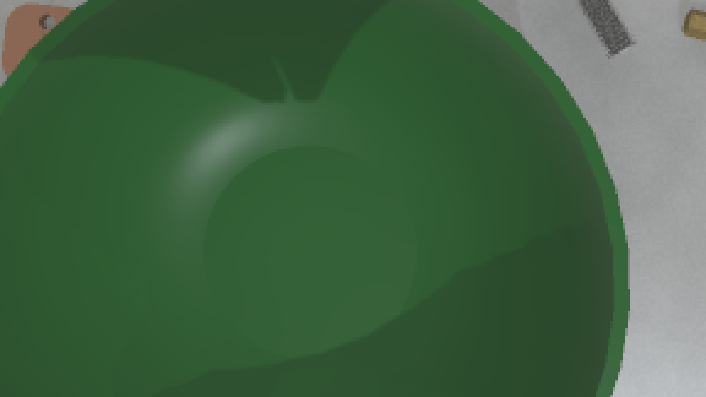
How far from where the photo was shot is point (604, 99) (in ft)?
0.81

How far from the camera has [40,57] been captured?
19.9cm

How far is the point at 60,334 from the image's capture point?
23.2 cm

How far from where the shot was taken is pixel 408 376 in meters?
0.25

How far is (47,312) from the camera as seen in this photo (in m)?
0.23

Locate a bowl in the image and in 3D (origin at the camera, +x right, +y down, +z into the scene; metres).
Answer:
(280, 265), at (-0.018, 0.016, 0.252)

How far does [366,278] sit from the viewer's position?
0.822 ft
